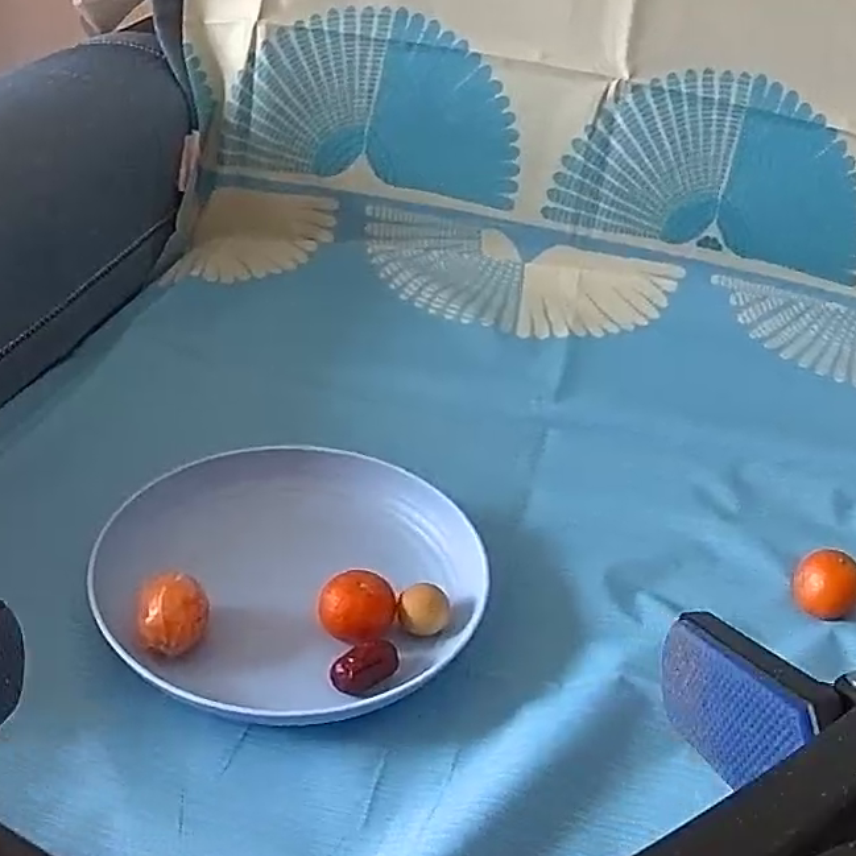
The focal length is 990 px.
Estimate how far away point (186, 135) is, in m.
0.84
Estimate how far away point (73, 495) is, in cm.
54.0
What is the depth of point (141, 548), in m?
0.50
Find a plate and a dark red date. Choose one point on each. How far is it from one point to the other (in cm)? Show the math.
Plate: pixel (268, 520), depth ≈ 53.2 cm
Dark red date: pixel (363, 668), depth ≈ 43.0 cm
Gap across the image ≈ 7.3 cm
Depth gap = 53.2 - 43.0 = 10.2 cm
Straight-line distance = √(gap across the image² + depth gap²) = √(7.3² + 10.2²) = 12.5 cm
